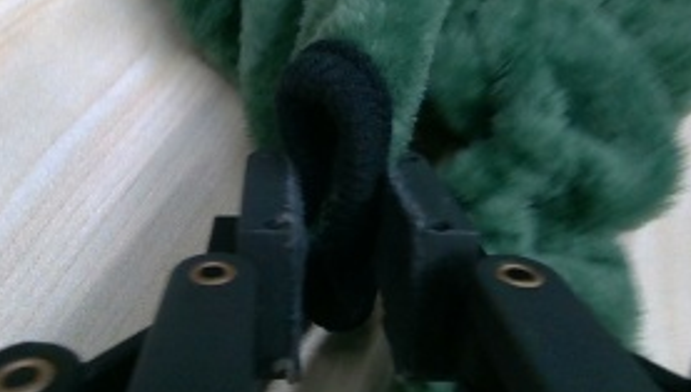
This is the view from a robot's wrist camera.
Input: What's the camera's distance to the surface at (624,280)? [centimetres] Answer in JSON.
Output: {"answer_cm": 11.0}
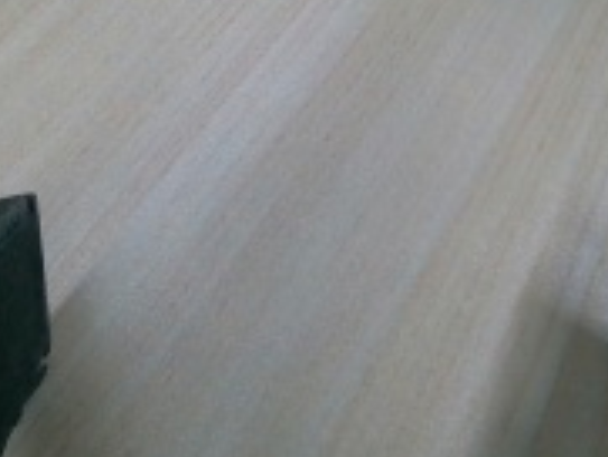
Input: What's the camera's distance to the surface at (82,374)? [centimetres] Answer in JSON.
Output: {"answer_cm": 10.2}
